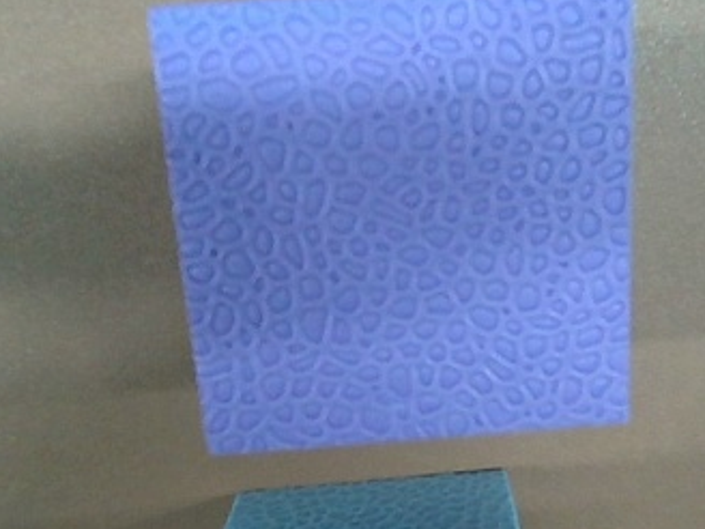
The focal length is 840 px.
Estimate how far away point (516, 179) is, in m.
0.105
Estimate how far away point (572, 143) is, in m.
0.104
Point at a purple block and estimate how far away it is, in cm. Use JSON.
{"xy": [400, 166], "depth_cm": 10.4}
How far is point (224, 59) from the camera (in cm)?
9.9
